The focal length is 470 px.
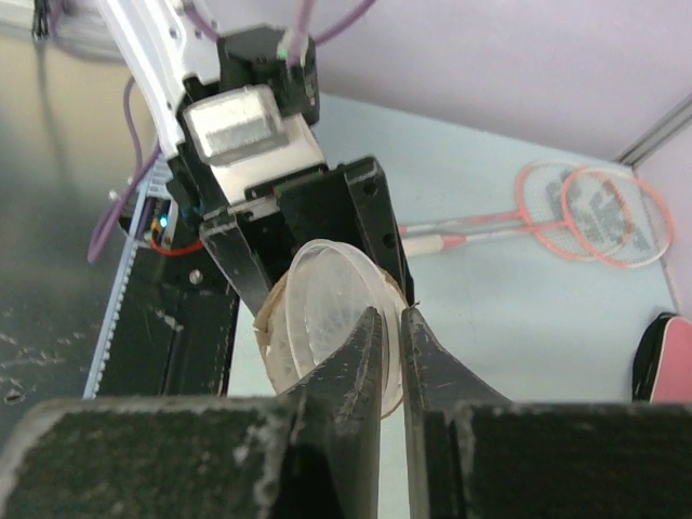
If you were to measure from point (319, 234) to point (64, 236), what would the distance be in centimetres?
40.4

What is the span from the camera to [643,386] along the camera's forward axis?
64.1cm

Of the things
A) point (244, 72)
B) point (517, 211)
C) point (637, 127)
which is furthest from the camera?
point (637, 127)

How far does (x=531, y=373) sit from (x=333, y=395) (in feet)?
2.01

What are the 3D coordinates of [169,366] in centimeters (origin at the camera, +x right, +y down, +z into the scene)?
(-18.8, 11.4, 51.9)

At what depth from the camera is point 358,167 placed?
10.19 inches

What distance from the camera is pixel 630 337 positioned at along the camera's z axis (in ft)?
2.26

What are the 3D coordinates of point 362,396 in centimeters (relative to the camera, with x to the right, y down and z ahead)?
(0.3, 2.4, 8.1)

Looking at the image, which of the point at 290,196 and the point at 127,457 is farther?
the point at 290,196

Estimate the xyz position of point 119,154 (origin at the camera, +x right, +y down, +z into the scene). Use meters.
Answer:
(-0.285, -0.134, 0.619)

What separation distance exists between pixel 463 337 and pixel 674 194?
1.736 ft

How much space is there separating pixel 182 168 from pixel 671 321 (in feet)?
2.42

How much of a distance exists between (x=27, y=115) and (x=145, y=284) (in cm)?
27.5

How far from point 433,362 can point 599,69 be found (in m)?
0.82

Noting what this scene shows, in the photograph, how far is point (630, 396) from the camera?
0.64 meters

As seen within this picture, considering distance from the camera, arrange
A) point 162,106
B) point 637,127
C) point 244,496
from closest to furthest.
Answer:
point 244,496, point 162,106, point 637,127

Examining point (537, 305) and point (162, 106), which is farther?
point (537, 305)

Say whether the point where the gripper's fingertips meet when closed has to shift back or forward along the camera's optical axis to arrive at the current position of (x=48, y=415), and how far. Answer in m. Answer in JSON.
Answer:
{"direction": "back", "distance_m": 0.111}

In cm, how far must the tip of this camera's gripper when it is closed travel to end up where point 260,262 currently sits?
13.6

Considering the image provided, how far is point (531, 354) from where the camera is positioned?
0.63m

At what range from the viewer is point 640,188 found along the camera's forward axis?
840 millimetres

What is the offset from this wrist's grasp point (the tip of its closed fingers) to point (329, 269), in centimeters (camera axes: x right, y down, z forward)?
(-2.0, -1.4, 3.0)

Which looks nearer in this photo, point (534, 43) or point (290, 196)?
point (290, 196)

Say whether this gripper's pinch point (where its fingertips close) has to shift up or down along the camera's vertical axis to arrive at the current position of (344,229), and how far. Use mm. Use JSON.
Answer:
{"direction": "up", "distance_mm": 36}

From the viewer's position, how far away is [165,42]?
1.209 ft

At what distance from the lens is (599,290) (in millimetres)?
714

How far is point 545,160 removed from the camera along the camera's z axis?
2.662 feet
